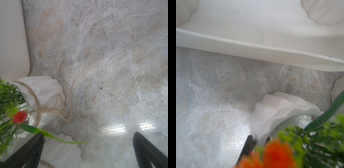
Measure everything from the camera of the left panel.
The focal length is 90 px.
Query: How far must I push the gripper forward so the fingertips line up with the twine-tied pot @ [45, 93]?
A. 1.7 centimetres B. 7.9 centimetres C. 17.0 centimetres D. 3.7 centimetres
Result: B
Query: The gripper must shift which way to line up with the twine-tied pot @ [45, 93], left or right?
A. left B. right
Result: A
